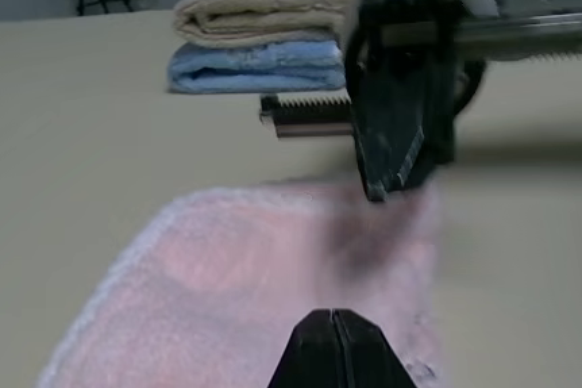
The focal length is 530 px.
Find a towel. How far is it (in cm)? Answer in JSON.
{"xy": [291, 64], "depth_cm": 46.1}
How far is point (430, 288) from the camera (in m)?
0.263
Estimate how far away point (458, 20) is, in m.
0.212
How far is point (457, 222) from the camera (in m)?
0.303
